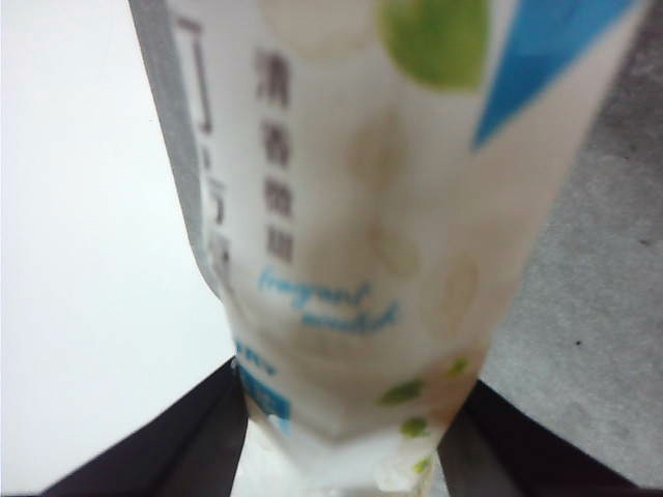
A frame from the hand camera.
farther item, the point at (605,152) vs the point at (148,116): The point at (148,116).
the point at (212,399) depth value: 9.4 centimeters.
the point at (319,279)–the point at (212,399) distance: 4.7 centimeters.
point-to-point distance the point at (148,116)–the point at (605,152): 50.6 centimeters.
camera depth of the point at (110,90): 51.6 centimeters.
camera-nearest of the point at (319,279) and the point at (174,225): The point at (319,279).
